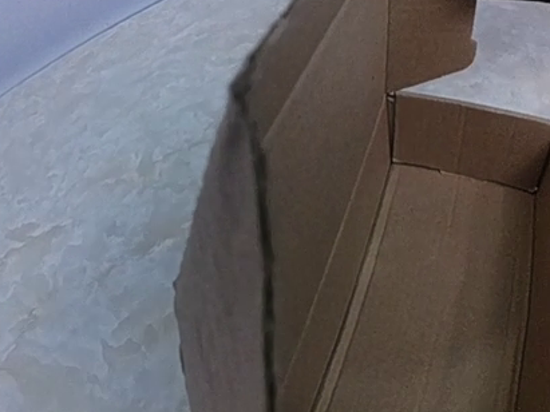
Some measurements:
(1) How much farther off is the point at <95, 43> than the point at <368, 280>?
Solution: By about 21 cm.
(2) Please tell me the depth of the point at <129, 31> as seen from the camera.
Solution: 43 cm.
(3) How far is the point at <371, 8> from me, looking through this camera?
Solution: Looks like 17 cm.
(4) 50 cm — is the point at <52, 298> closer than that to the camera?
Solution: yep
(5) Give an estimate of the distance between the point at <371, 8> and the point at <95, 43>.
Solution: Close to 35 cm.
